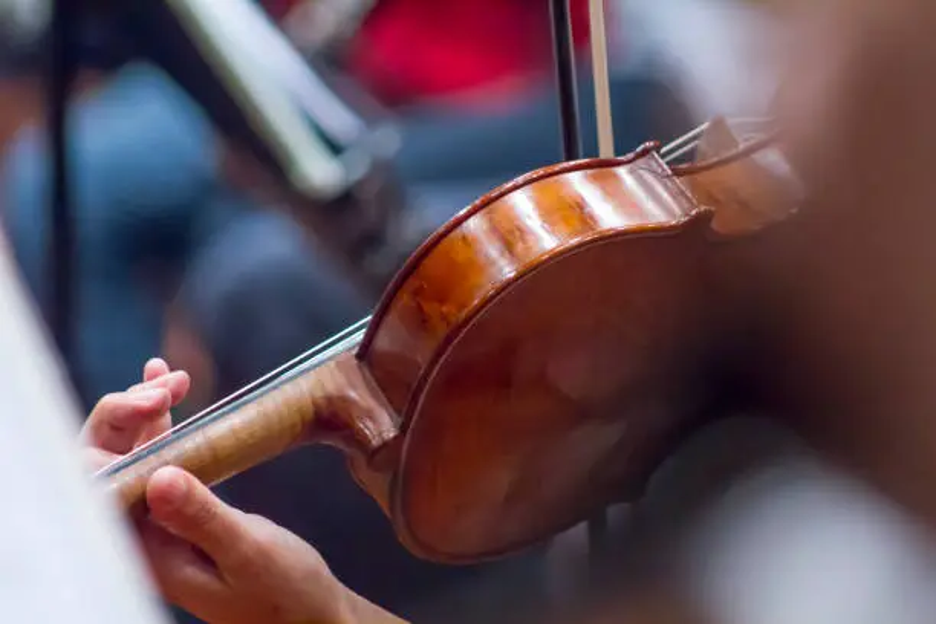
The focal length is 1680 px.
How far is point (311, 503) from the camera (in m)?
1.00
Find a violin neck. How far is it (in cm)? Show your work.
Pixel: (268, 429)
Endpoints: (109, 484), (378, 392)
Apparent size = √((378 − 109)² + (484 − 392)²) = 284 px
Actual size ≈ 12.0 cm
Depth = focal length × actual size / apparent size = 1680 × 12.0 / 284 = 71.0 cm
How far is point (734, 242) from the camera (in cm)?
73.8
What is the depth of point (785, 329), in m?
0.71
